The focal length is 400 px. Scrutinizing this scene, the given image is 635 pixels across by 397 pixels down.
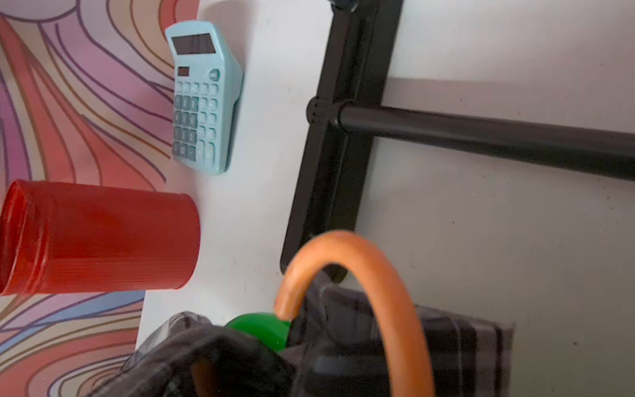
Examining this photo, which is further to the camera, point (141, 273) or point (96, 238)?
point (141, 273)

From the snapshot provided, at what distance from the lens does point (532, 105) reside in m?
0.205

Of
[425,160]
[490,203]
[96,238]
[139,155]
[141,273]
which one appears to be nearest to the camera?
[490,203]

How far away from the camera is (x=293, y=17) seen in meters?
0.391

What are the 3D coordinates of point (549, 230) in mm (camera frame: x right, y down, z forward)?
(122, 16, 193)

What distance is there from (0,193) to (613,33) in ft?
2.038

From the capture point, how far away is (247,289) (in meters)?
0.406

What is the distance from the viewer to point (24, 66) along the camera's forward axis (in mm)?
522

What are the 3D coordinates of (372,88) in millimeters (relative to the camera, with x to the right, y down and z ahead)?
(41, -75, 290)

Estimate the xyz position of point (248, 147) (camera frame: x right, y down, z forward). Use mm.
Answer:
(-66, -48, 429)

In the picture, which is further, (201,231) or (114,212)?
(201,231)

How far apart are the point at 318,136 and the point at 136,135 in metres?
0.395

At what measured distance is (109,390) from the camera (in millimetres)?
97

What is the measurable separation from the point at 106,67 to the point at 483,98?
501 millimetres

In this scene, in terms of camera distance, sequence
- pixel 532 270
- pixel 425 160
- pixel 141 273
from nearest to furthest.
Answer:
pixel 532 270, pixel 425 160, pixel 141 273

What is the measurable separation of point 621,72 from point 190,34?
41.6 centimetres

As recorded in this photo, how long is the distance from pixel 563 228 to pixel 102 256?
16.03 inches

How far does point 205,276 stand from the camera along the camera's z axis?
47.2 centimetres

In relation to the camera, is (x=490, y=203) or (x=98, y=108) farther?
(x=98, y=108)

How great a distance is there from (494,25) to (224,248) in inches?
12.98

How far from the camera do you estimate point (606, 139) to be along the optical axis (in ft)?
0.503

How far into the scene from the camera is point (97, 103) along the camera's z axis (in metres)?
0.567

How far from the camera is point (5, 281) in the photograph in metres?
0.436
